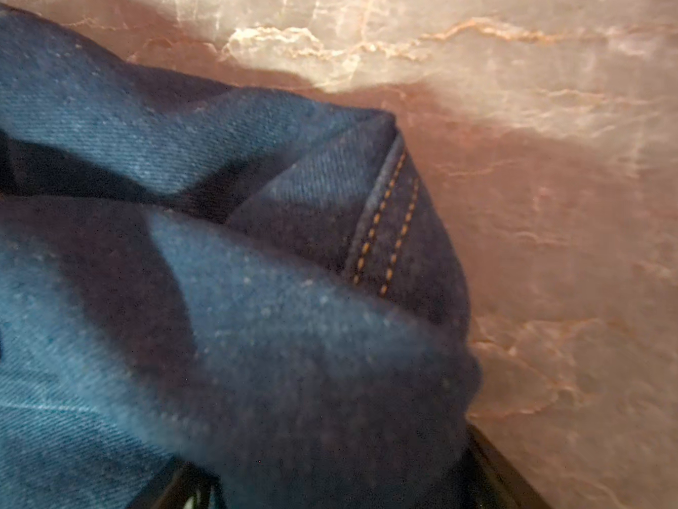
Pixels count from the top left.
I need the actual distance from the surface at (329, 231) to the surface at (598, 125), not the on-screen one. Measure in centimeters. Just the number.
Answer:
8.0
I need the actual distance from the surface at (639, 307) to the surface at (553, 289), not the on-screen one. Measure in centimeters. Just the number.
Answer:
2.0
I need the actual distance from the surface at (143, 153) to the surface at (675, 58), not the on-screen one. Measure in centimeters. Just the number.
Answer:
14.8
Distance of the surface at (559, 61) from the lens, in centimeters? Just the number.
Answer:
10.0
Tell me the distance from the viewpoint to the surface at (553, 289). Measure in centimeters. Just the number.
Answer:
9.8
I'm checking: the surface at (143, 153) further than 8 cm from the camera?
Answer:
yes
